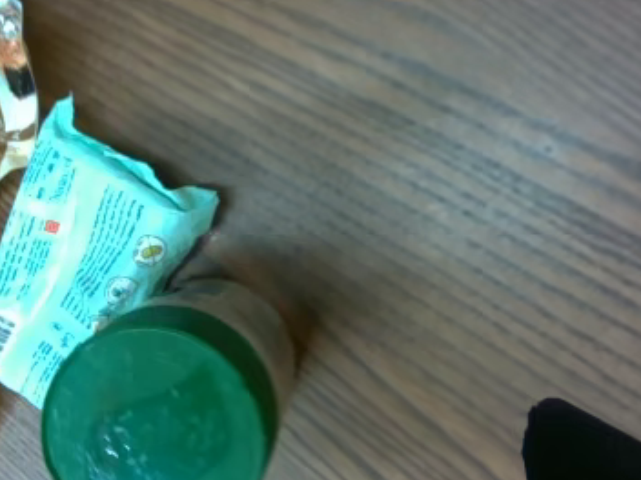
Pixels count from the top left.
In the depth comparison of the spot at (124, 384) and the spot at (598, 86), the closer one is the spot at (124, 384).
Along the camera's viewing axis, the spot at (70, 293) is 8.7 inches out.
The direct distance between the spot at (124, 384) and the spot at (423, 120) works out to 5.8 inches.
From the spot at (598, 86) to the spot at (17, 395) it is 10.6 inches.
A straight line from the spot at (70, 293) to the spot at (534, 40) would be 7.9 inches long.
